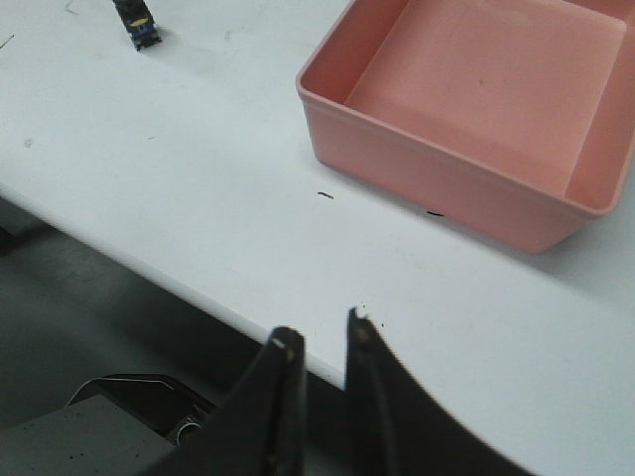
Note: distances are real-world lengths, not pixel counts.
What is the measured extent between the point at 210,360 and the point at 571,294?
939 millimetres

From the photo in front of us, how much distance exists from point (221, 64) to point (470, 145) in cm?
26.3

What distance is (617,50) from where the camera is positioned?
19.61 inches

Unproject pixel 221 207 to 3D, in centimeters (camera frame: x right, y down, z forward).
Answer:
(-8.3, -1.7, 43.7)

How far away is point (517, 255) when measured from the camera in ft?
1.35

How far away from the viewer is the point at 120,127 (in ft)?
1.56

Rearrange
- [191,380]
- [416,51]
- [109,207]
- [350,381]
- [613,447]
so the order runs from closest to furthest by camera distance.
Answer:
[350,381], [613,447], [109,207], [416,51], [191,380]

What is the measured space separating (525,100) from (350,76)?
17.0 cm

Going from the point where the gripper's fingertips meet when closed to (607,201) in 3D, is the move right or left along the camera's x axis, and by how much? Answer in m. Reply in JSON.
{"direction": "right", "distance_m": 0.192}

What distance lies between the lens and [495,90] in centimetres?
48.0

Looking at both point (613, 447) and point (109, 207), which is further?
point (109, 207)

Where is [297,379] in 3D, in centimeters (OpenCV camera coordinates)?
(-0.3, 2.9, 9.4)

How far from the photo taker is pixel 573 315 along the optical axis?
389 mm

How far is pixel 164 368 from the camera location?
1167 mm

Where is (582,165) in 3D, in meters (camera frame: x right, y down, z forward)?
(0.232, -0.053, 0.425)

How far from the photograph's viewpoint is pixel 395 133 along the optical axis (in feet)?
1.14

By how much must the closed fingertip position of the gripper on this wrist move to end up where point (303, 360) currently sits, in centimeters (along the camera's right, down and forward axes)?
(-0.5, -0.3, -1.1)

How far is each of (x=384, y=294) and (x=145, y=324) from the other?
3.136ft

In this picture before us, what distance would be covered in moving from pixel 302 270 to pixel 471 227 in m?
0.15

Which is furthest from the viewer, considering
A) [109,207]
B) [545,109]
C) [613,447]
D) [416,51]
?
[416,51]

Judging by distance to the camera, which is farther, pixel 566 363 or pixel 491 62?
pixel 491 62

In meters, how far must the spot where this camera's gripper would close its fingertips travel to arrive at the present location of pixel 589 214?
0.27

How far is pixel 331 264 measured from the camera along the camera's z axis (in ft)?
1.35

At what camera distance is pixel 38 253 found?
129.1 cm

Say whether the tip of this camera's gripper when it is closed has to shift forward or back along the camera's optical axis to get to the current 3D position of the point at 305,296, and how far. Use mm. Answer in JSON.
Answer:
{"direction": "forward", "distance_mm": 285}

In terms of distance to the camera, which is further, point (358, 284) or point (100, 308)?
point (100, 308)

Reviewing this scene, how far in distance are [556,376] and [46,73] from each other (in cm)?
54.5
